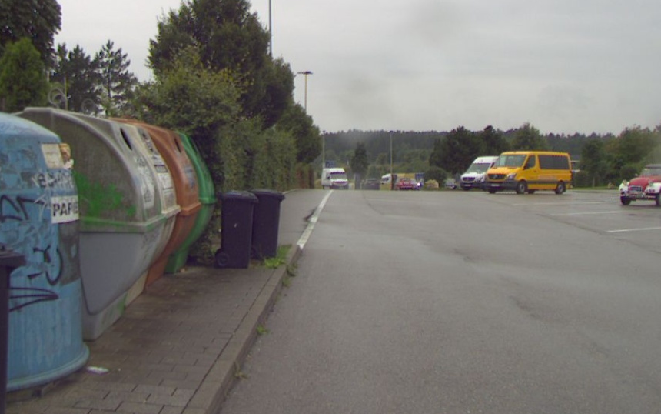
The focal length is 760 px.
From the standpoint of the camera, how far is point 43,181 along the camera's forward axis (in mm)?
4250

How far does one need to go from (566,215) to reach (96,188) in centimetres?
1785

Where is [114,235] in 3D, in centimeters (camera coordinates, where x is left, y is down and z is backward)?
(157, 21, -542)

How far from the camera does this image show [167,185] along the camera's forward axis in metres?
6.91

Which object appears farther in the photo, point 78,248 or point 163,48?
point 163,48

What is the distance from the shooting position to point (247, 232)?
941cm

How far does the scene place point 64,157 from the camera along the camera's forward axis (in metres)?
4.49

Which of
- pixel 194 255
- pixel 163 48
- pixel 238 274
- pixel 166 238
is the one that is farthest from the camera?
pixel 163 48

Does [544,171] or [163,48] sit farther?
[544,171]

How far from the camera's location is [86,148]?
542 cm

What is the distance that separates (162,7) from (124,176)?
52.7ft

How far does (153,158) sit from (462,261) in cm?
618

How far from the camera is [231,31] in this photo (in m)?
19.9

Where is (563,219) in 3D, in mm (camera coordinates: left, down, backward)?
(-5590, 269, -20053)

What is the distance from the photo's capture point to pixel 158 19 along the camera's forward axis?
2001 cm

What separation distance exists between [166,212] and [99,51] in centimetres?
5922

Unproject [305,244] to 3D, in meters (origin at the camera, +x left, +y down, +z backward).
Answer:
(0.47, 0.61, -13.25)

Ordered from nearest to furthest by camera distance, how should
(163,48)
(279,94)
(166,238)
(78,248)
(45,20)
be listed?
(78,248), (166,238), (45,20), (163,48), (279,94)

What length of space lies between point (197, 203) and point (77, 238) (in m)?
3.67

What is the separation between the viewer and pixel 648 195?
2934 centimetres

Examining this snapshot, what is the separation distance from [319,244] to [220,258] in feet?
13.0

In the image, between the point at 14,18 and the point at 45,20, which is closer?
the point at 14,18

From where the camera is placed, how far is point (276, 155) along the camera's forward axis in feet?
102
